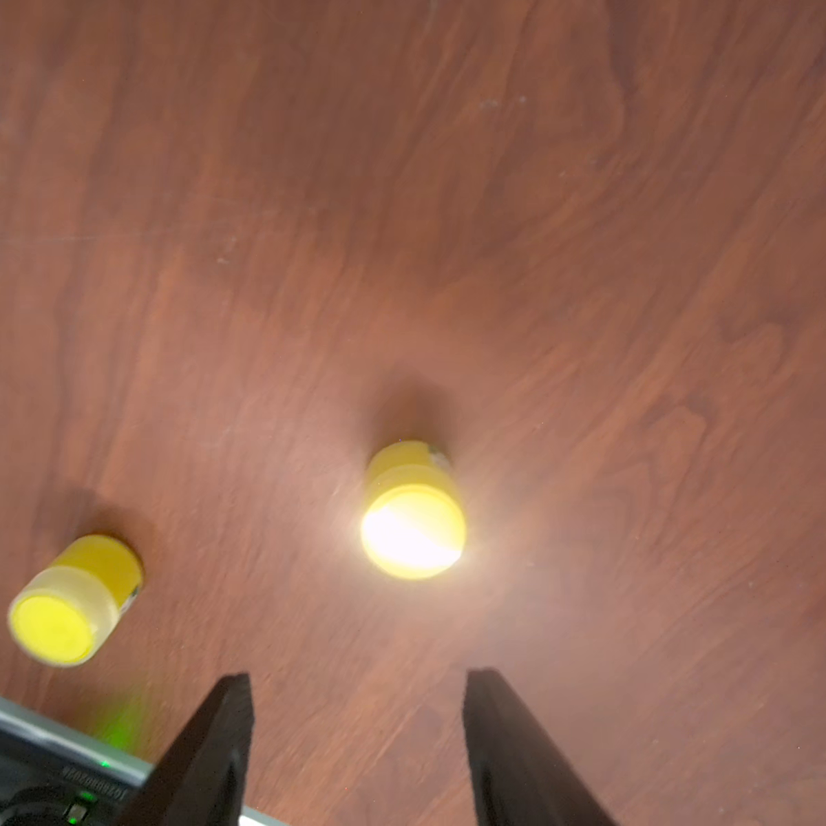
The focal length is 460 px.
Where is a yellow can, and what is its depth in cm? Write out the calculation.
Location: (67, 609)
Endpoints: (44, 569), (112, 630)
Size in pixels = √((112 - 44)² + (630 - 569)²) = 91 px
Real size ≈ 3.3 cm
Distance from the camera = focal length × real size / size in pixels = 460 × 3.3 / 91 = 16.7 cm
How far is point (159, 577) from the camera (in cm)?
19.9
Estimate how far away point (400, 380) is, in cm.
16.2
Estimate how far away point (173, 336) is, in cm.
16.2
